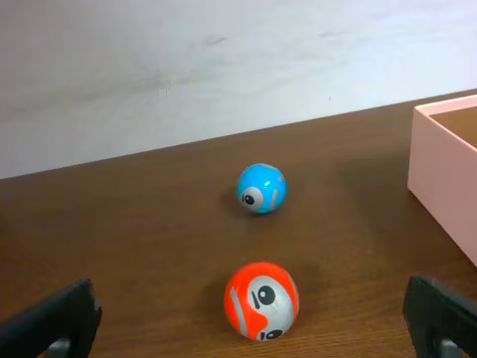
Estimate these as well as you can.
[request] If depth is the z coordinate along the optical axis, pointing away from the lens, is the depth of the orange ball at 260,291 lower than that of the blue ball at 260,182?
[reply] yes
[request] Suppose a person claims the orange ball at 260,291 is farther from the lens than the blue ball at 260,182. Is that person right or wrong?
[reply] wrong
